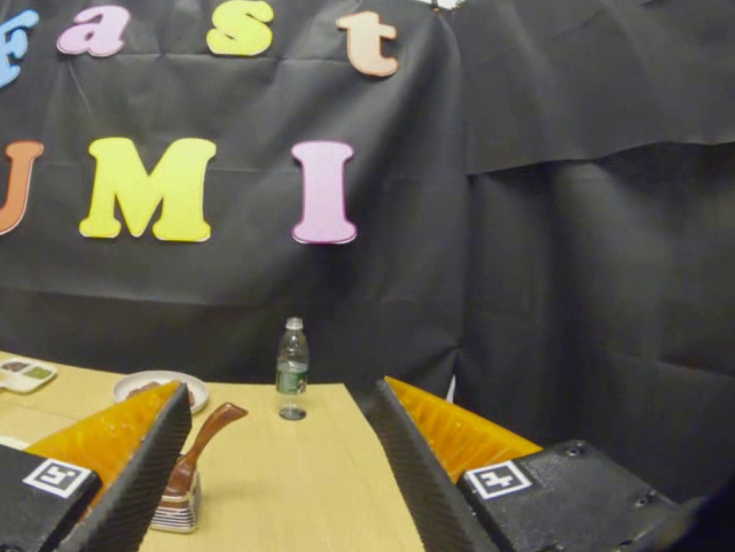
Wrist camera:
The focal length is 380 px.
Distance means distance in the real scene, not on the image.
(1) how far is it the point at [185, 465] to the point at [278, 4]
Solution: 137.0 cm
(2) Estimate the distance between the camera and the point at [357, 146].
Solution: 96.3 cm
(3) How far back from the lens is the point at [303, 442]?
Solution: 60.6 cm
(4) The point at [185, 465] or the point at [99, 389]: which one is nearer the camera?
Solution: The point at [185, 465]
